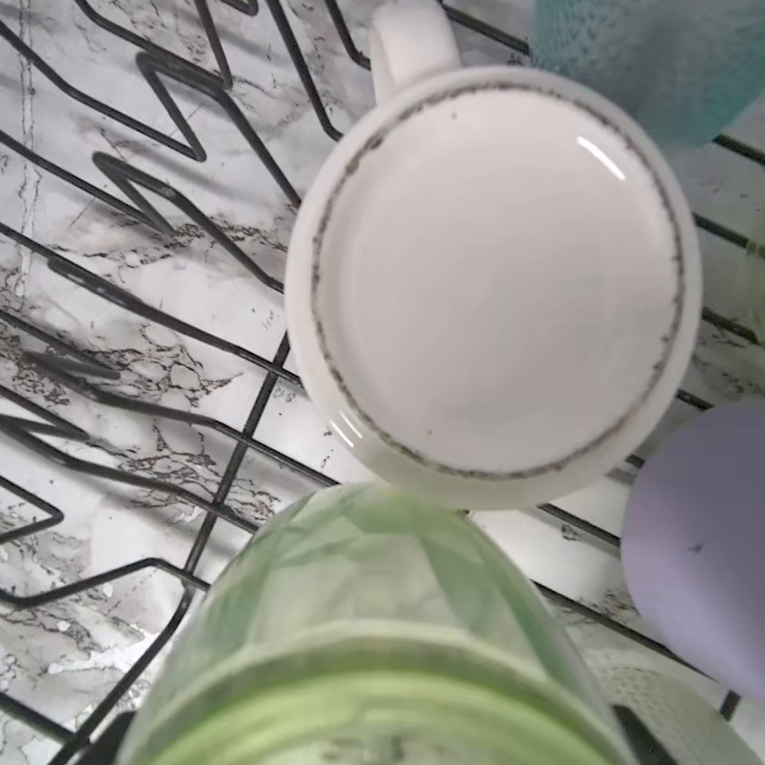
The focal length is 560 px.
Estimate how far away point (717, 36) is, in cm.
13.3
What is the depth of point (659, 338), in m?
0.106
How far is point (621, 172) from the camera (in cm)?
10.4
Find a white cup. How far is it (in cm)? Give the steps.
Position in the image: (492, 264)
Endpoints: (304, 200), (692, 348)
Size in the image = sqrt((692 - 304)^2 + (348 - 200)^2) = 415 px
Physical size: about 8.0 cm
Depth = focal length * physical size / size in the image = 560 * 8.0 / 415 = 10.8 cm
